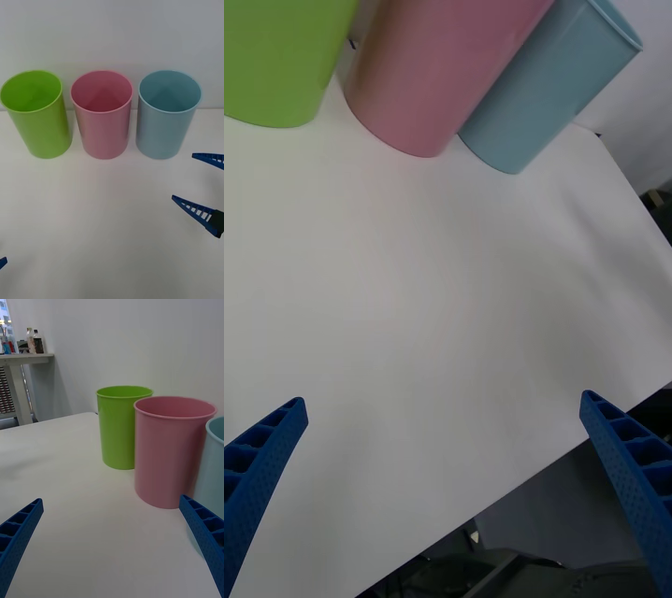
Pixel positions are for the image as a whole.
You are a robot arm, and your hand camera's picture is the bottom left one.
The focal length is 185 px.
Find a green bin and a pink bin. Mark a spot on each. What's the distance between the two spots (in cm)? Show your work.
Green bin: pixel (122, 426), depth ≈ 48.7 cm
Pink bin: pixel (170, 451), depth ≈ 34.3 cm
Offset across the image ≈ 10.3 cm
Depth offset = 48.7 - 34.3 = 14.4 cm
Total distance = √(offset across the image² + depth offset²) = √(10.3² + 14.4²) = 17.7 cm
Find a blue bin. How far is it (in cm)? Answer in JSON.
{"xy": [212, 462], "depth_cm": 25.5}
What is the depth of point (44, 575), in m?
0.302
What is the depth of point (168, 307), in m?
0.496
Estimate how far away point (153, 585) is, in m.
0.284
